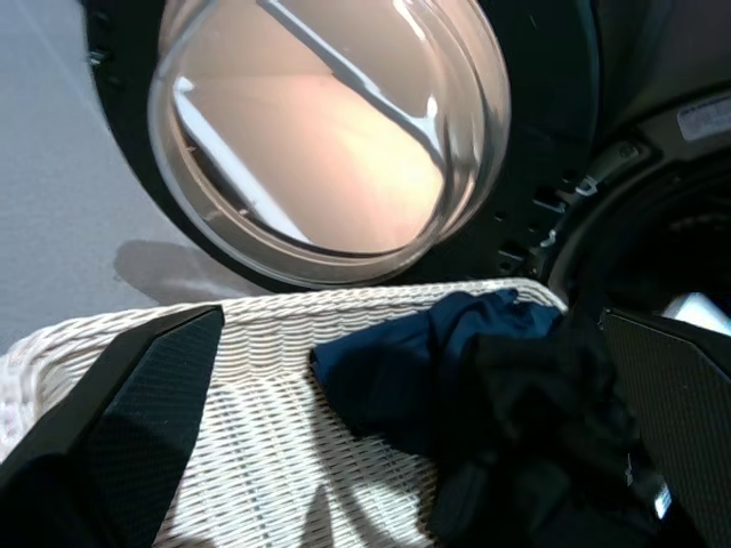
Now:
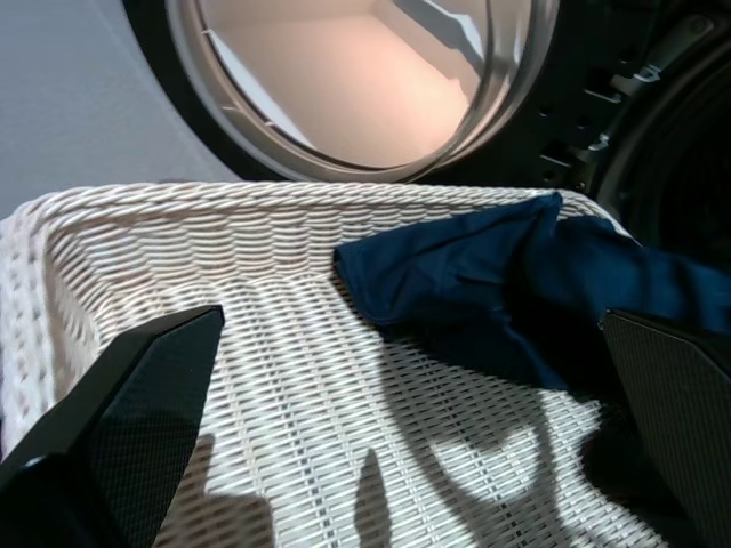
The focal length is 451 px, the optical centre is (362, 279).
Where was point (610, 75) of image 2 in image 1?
[554, 189]
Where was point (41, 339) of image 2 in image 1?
hidden
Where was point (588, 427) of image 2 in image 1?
hidden
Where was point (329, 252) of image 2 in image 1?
[303, 354]
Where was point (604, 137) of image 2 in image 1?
[553, 232]
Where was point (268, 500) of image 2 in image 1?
out of view
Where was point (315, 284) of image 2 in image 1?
[289, 384]
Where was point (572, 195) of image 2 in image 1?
[526, 283]
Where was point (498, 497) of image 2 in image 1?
out of view
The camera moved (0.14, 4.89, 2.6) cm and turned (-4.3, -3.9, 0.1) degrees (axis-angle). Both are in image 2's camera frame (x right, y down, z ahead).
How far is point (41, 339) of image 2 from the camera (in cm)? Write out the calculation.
In image 1: hidden, so can't triangulate
Depth ≈ 16.8 cm
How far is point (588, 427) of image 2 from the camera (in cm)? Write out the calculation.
In image 1: hidden, so can't triangulate
Depth ≈ 32.6 cm
